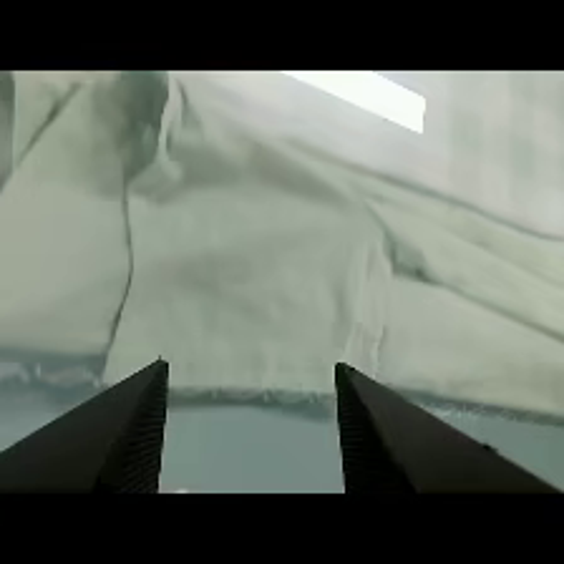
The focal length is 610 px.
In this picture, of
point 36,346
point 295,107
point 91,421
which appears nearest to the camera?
point 91,421

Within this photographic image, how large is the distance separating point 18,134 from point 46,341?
0.349 feet

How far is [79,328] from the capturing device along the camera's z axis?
308 mm

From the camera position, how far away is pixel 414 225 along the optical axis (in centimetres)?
45.5

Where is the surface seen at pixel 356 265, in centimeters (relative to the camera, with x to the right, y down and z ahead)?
(6.5, -1.8, 41.8)

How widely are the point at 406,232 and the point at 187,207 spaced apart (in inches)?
7.04

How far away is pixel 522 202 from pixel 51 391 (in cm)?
43.1

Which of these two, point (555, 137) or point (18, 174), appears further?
point (555, 137)

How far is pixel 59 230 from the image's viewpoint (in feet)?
1.02

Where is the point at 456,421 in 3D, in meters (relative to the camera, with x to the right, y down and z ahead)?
(0.144, 0.097, 0.449)

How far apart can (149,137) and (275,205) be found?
0.09 meters

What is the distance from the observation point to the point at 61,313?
305mm

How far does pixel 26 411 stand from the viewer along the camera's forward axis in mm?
289

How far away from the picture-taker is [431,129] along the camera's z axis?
0.48 metres

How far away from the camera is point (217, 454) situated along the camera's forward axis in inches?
13.36

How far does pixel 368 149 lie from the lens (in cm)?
44.4

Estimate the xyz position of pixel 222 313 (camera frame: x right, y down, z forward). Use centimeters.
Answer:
(-2.3, 1.3, 35.5)

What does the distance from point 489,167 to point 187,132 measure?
287mm

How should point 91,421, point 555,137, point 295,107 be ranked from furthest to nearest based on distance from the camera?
1. point 555,137
2. point 295,107
3. point 91,421

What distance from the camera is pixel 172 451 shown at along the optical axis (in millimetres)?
325

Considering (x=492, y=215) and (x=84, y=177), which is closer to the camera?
(x=84, y=177)

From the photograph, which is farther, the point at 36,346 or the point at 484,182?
the point at 484,182

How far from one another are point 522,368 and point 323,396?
0.691 ft
